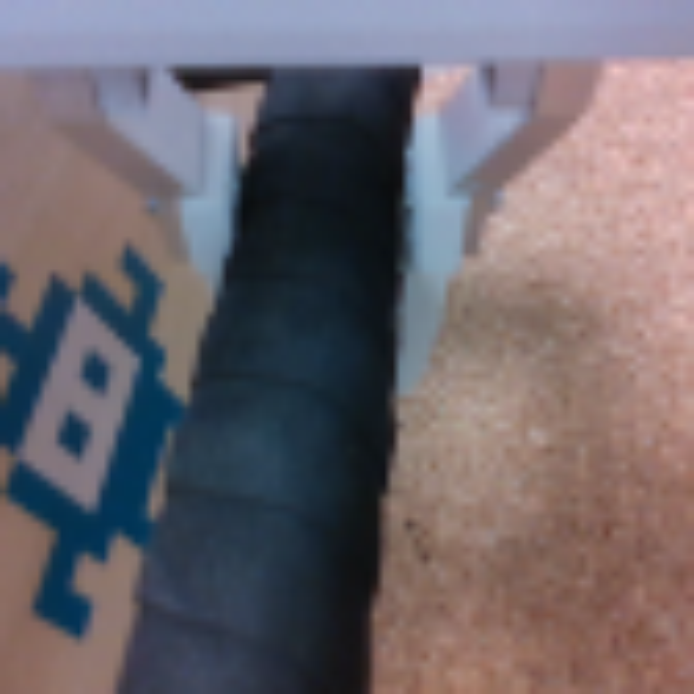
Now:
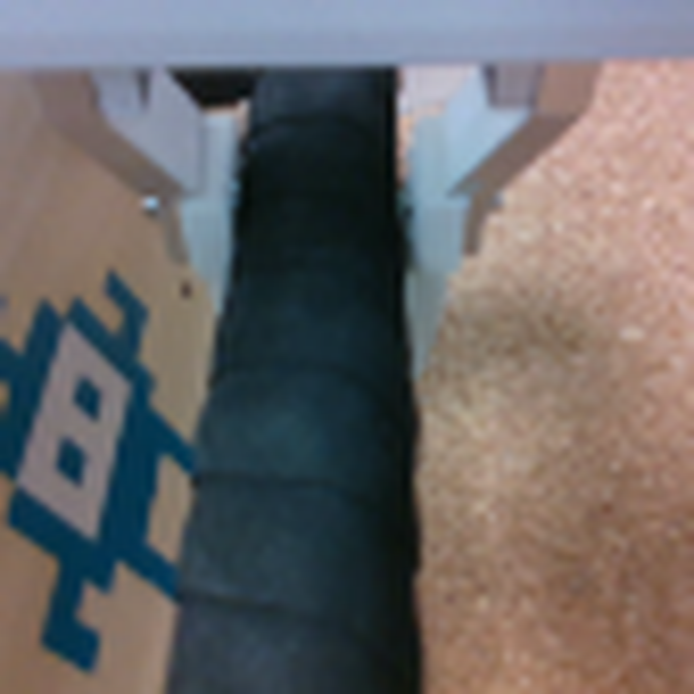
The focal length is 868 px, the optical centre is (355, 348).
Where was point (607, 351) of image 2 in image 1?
out of view
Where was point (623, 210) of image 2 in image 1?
out of view
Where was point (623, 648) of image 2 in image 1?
out of view
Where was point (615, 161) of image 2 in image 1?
out of view
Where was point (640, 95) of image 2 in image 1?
out of view
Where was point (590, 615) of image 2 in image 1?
out of view
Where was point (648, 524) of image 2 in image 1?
out of view
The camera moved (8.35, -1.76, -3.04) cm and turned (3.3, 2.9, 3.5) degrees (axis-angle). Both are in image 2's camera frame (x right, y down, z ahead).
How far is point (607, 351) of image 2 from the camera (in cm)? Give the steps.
In image 1: out of view, so can't triangulate
Estimated depth: about 28.8 cm
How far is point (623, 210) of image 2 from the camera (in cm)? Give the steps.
In image 1: out of view, so can't triangulate
Estimated depth: about 32.1 cm
